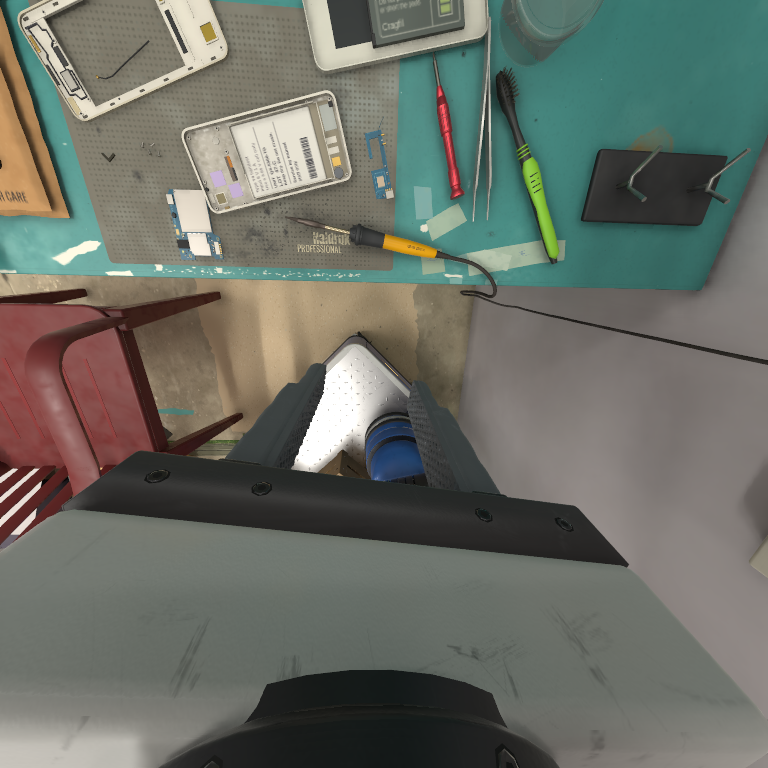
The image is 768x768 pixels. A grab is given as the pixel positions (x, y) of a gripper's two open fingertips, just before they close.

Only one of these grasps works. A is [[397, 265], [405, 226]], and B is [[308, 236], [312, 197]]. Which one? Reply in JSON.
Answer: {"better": "A", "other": "off_balance"}

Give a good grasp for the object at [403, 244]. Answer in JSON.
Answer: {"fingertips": [[399, 264], [408, 229]]}

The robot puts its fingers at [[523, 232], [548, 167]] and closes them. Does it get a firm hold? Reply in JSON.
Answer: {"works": true}

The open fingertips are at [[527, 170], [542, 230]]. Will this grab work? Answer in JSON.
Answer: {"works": false, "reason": "too_narrow"}

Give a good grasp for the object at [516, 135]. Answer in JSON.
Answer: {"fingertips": [[511, 189], [544, 169]]}

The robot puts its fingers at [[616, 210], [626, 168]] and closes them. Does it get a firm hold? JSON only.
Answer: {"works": false, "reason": "finger_hits_object"}

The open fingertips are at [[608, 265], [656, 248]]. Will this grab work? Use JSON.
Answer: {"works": false, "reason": "misses"}

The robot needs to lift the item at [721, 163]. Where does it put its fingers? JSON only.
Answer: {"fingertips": [[635, 235], [665, 138]]}

